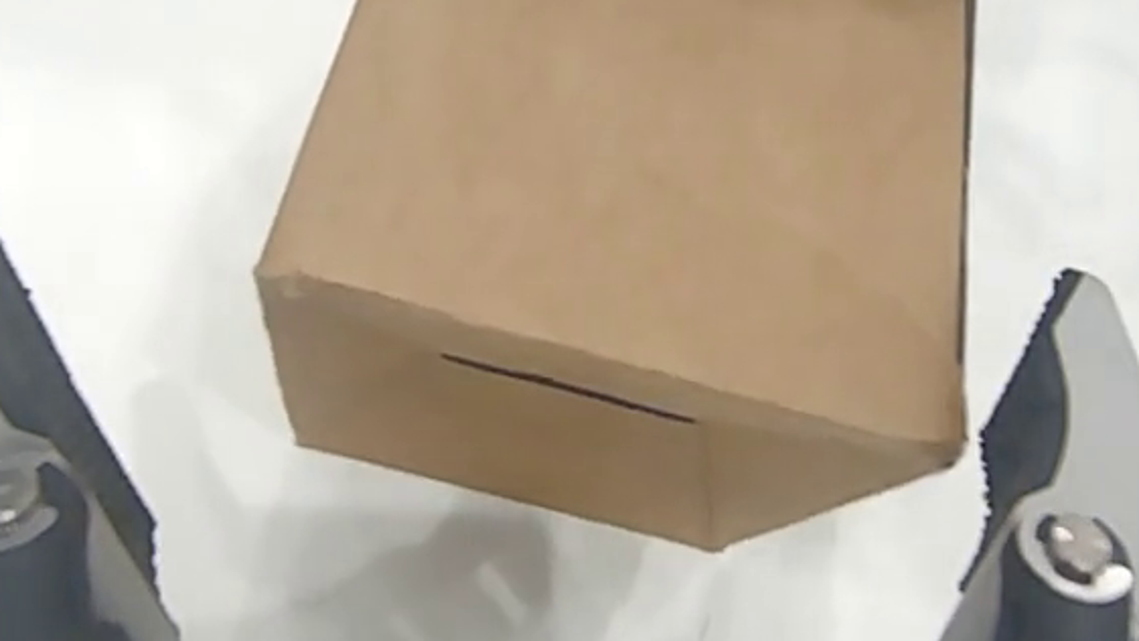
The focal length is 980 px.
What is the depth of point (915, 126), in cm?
12.5
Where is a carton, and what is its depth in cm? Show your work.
Position in the image: (643, 122)
Endpoints: (341, 43), (965, 260)
Size in pixels = sqrt((965 - 341)**2 + (260 - 43)**2) = 661 px
Actual size ~ 8.1 cm
Depth = focal length * actual size / size in pixels = 980 * 8.1 / 661 = 12.0 cm
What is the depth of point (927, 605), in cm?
18.4
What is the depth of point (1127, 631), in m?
0.078
